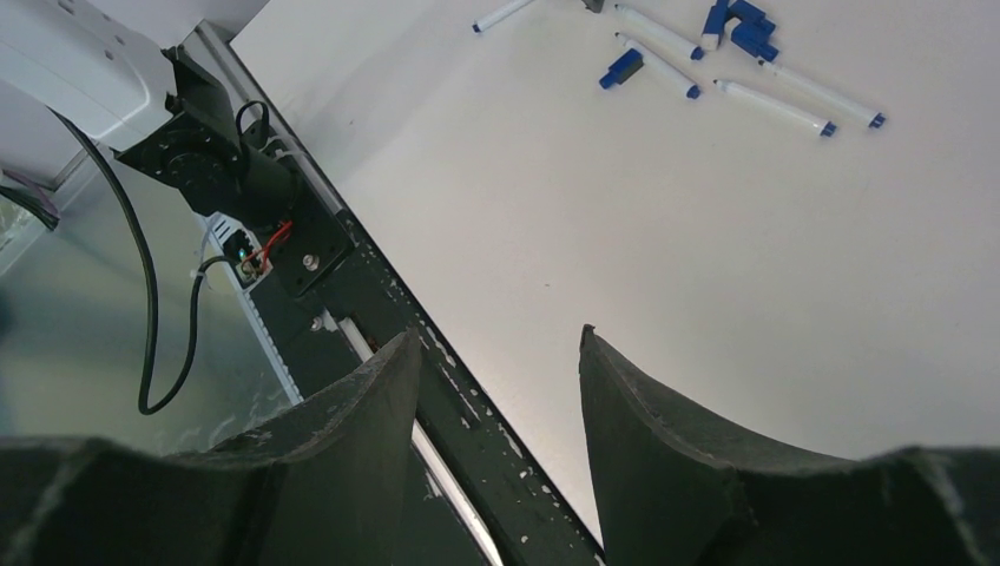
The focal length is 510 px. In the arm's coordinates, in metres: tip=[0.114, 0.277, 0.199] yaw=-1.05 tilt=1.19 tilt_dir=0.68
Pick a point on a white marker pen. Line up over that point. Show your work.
White marker pen: pixel (678, 81)
Spot straight below the gripper: (613, 384)
Error right in the image: about 0.057 m
Error up in the image: about 0.213 m
Image right, in the arm's axes = (cos(yaw), sin(yaw)) = (cos(-1.05), sin(-1.05)) = (0.498, -0.867)
Image up, in the arm's axes = (-sin(yaw), cos(yaw)) = (0.867, 0.498)
Move = error right * image right + error up * image up = 0.057 * (0.498, -0.867) + 0.213 * (0.867, 0.498) = (0.213, 0.057) m
Goal = tip + move = (0.114, 0.277) + (0.213, 0.057) = (0.327, 0.334) m
Length of the move = sqrt(0.213^2 + 0.057^2) = 0.220 m
Already lined up (within 0.02 m)? 0.220 >= 0.02, so no
